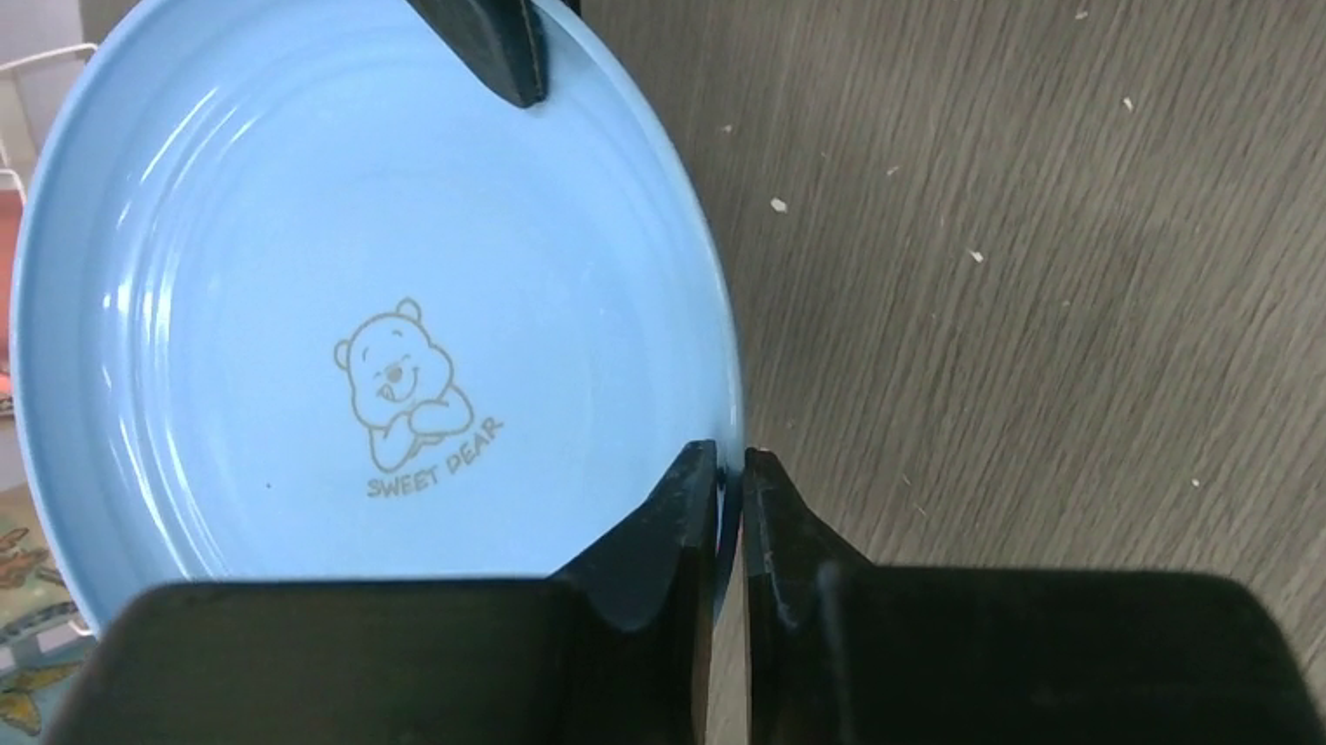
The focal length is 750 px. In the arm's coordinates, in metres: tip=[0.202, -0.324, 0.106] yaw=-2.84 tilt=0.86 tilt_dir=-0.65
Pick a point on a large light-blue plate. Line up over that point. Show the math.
Large light-blue plate: pixel (376, 343)
Where the gripper would land: (893, 380)
Offset right in the image ≈ -0.090 m
Offset up in the image ≈ 0.017 m
Image right, in the arm's axes = (cos(yaw), sin(yaw)) = (cos(-2.84), sin(-2.84)) = (-0.955, -0.297)
Image up, in the arm's axes = (-sin(yaw), cos(yaw)) = (0.297, -0.955)
Move = offset right × image right + offset up × image up = -0.090 × (-0.955, -0.297) + 0.017 × (0.297, -0.955) = (0.091, 0.010) m
Target = tip + move = (0.202, -0.324) + (0.091, 0.010) = (0.293, -0.314) m
Length of the move = √(0.091² + 0.010²) = 0.092 m
Lined up before moving (within 0.02 m)? 0.092 ≥ 0.02, so no
